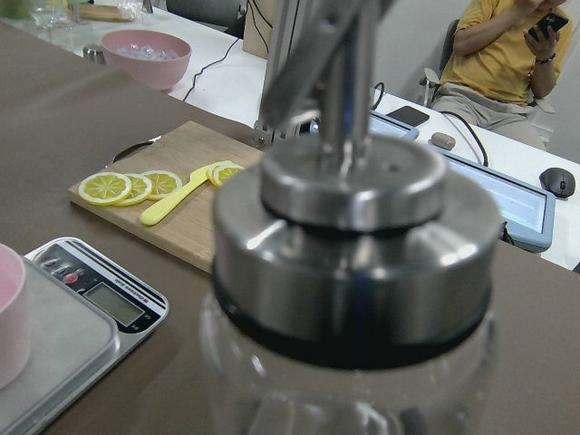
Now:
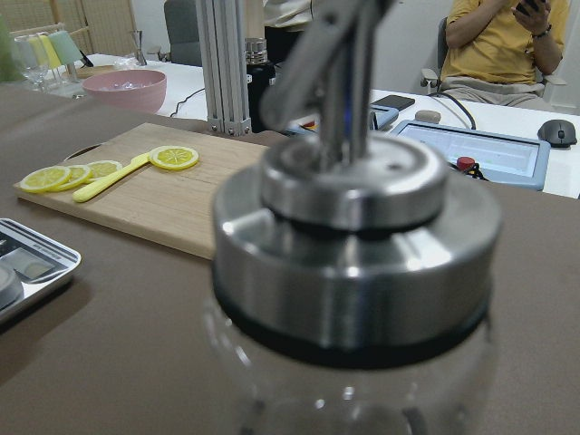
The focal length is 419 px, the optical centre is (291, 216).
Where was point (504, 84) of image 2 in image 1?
[499, 102]
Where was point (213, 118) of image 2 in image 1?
[262, 130]
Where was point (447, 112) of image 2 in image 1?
[461, 140]
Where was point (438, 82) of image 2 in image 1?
[437, 85]
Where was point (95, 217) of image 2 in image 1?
[165, 244]
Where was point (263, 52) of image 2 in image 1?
hidden
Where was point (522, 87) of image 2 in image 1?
[515, 108]
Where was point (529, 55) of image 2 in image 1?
[528, 78]
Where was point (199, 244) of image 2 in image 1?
hidden
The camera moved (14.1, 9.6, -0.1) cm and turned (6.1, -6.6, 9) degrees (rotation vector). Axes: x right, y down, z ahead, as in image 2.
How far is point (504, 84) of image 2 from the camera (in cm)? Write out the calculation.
Match in image 1: (499, 102)
Lens distortion: small
Corrected for the turn = (499, 102) rotated by (-6.1, 6.6, -9) degrees = (538, 107)
Shift in x = 538 - 504 = 34 px
Pixels from centre = 538 - 291 = 247 px
Depth = (focal length * move right - pixels from centre * move ahead) / shift = (419 * 14.1 - 247 * (-0.1)) / 34 = (5907.9 - (-24.7)) / 34 = 5932.6 / 34 = 174.5 cm
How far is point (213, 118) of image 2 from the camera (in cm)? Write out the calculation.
Match in image 1: (262, 130)
Lens distortion: small
Corrected for the turn = (262, 130) rotated by (-6.1, 6.6, -9) degrees = (301, 177)
Shift in x = 301 - 213 = 88 px
Pixels from centre = 301 - 291 = 10 px
Depth = (focal length * move right - pixels from centre * move ahead) / shift = (419 * 14.1 - 10 * (-0.1)) / 88 = (5907.9 - (-1)) / 88 = 5908.9 / 88 = 67.1 cm
